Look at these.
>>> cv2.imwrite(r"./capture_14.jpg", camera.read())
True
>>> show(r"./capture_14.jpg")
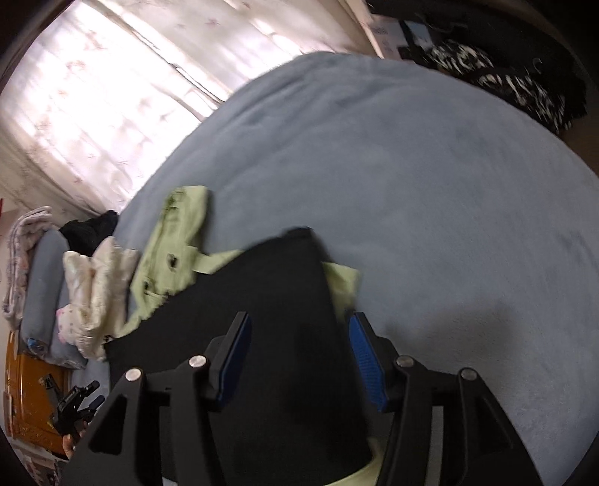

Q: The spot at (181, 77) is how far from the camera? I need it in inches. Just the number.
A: 27.8
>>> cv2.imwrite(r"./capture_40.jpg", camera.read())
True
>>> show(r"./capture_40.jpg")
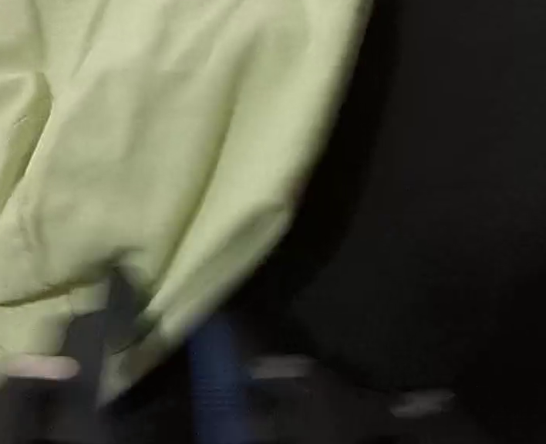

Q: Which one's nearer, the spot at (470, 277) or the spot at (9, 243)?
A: spot at (470, 277)
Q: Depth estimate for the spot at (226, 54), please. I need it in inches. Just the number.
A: 4.4
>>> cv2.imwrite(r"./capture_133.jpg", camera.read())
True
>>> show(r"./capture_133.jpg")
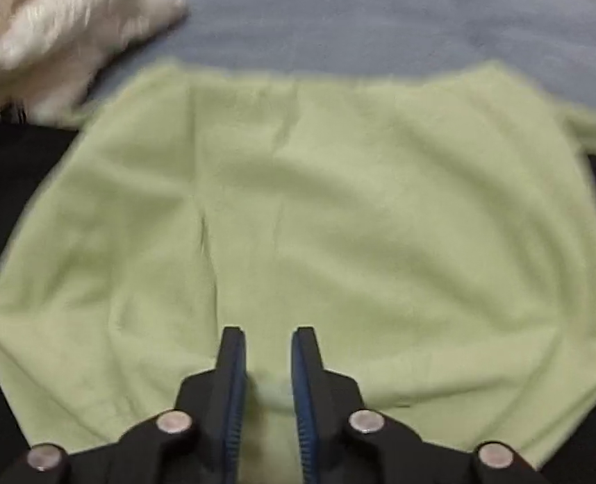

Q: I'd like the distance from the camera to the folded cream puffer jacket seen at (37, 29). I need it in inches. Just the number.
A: 10.5
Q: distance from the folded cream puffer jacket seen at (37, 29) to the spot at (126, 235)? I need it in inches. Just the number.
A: 9.1
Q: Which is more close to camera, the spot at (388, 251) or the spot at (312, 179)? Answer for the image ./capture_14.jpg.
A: spot at (388, 251)
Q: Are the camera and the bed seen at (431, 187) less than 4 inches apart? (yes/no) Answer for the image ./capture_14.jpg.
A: No.
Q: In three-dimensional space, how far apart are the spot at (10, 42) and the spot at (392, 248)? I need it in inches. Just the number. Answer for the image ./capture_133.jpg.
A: 12.5
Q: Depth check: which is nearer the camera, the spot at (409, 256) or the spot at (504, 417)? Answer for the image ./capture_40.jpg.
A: spot at (504, 417)
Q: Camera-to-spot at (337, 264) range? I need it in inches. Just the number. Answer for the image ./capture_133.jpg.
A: 6.6
